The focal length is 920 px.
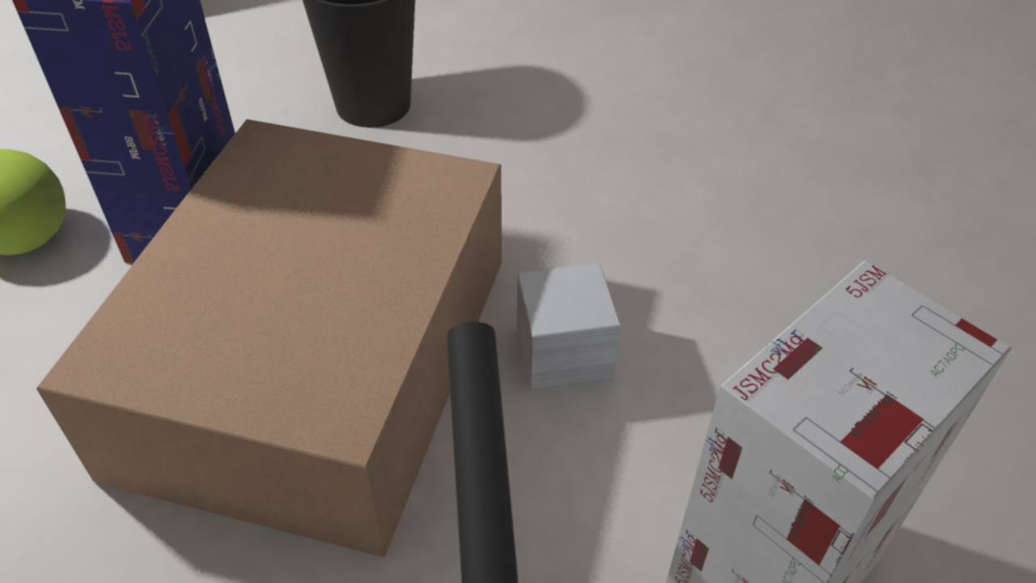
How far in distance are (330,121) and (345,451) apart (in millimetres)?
371

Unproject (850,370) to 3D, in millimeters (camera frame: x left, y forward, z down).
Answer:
(-120, 333, 28)

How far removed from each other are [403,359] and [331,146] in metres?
0.173

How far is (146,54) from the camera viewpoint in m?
0.484

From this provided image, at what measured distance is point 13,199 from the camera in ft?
1.872

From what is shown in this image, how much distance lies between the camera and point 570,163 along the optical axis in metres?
0.681

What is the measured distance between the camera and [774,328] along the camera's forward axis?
573mm

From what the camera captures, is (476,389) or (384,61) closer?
(476,389)

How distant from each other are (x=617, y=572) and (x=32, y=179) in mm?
429

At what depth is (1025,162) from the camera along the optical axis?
68.6cm

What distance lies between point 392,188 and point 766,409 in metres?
0.282

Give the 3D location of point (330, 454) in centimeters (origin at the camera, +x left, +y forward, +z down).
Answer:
(8.3, 40.9, 7.2)

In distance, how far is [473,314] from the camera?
1.826ft

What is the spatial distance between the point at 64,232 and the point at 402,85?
0.257 m

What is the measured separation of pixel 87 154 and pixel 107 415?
18.4cm

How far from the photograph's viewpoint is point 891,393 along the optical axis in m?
0.326

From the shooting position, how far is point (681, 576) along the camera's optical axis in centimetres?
42.6

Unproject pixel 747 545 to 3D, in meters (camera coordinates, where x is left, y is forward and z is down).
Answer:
(-0.092, 0.369, 0.101)

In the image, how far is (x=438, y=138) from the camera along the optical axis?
2.297 ft

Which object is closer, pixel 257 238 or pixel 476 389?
pixel 476 389

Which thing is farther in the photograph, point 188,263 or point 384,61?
point 384,61

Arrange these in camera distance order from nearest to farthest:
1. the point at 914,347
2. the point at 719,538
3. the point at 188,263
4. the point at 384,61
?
the point at 914,347, the point at 719,538, the point at 188,263, the point at 384,61

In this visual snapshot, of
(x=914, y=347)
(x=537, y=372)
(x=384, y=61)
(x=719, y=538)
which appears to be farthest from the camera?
(x=384, y=61)
